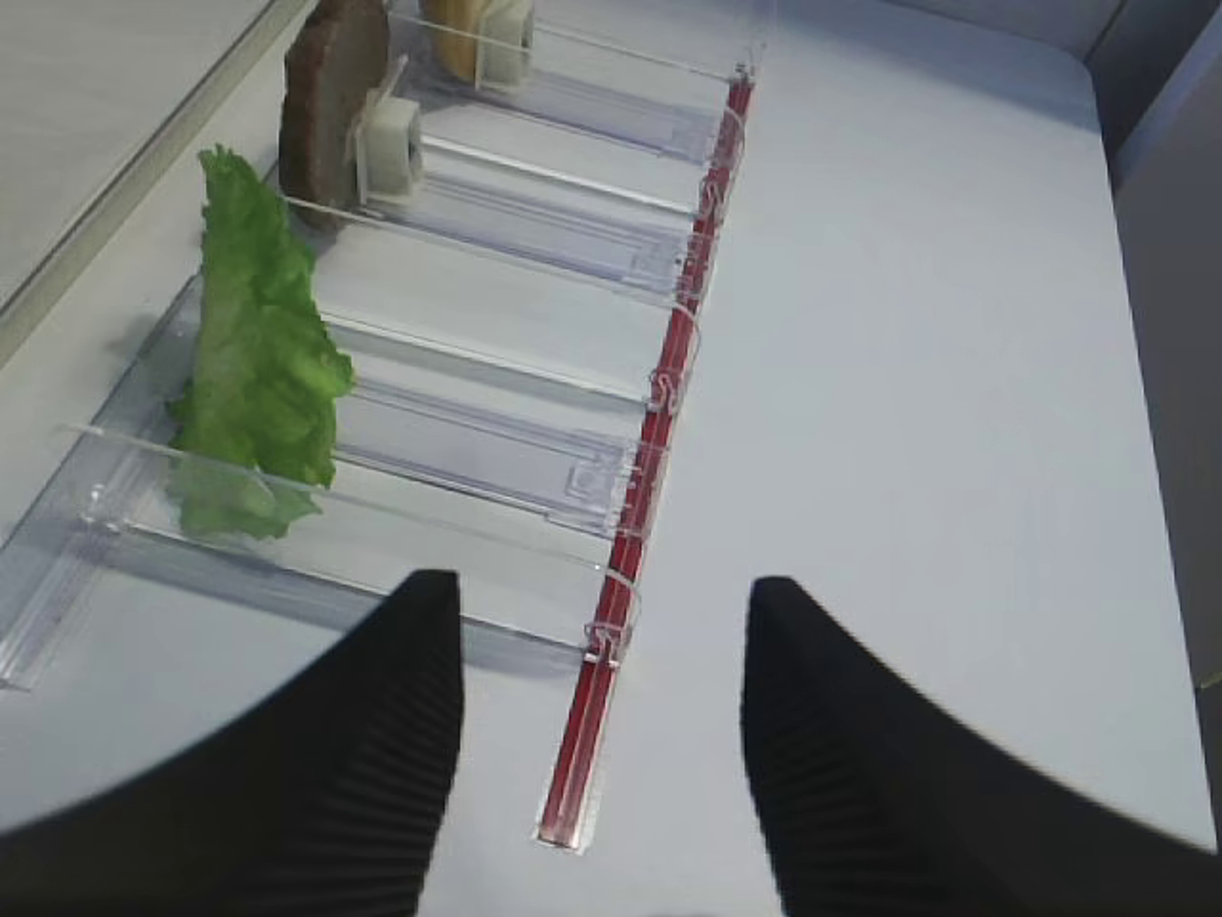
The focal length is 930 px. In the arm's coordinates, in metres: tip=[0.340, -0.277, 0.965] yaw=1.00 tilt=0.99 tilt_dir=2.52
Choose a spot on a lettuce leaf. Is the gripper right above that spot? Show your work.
Lettuce leaf: pixel (256, 405)
Spot straight below the gripper: (562, 866)
Offset right in the picture ~ -0.093 m
Offset up in the picture ~ 0.110 m
Picture right, in the arm's axes = (cos(yaw), sin(yaw)) = (cos(1.00), sin(1.00)) = (0.540, 0.841)
Picture up, in the arm's axes = (-sin(yaw), cos(yaw)) = (-0.841, 0.540)
Move = offset right * picture right + offset up * picture up = -0.093 * (0.540, 0.841) + 0.110 * (-0.841, 0.540) = (-0.143, -0.019) m
New position = tip + move = (0.340, -0.277) + (-0.143, -0.019) = (0.197, -0.296) m
Length of the move = sqrt((-0.143)**2 + (-0.019)**2) = 0.144 m
Lined up (within 0.02 m)? 0.144 >= 0.02, so no
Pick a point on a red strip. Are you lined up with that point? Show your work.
Red strip: pixel (596, 682)
Spot straight below the gripper: (562, 866)
Offset right in the picture ~ 0.009 m
Offset up in the picture ~ 0.052 m
Picture right, in the arm's axes = (cos(yaw), sin(yaw)) = (cos(1.00), sin(1.00)) = (0.540, 0.841)
Picture up, in the arm's axes = (-sin(yaw), cos(yaw)) = (-0.841, 0.540)
Move = offset right * picture right + offset up * picture up = 0.009 * (0.540, 0.841) + 0.052 * (-0.841, 0.540) = (-0.039, 0.036) m
New position = tip + move = (0.340, -0.277) + (-0.039, 0.036) = (0.301, -0.241) m
Length of the move = sqrt((-0.039)**2 + 0.036**2) = 0.053 m
Lined up (within 0.02 m)? 0.053 >= 0.02, so no
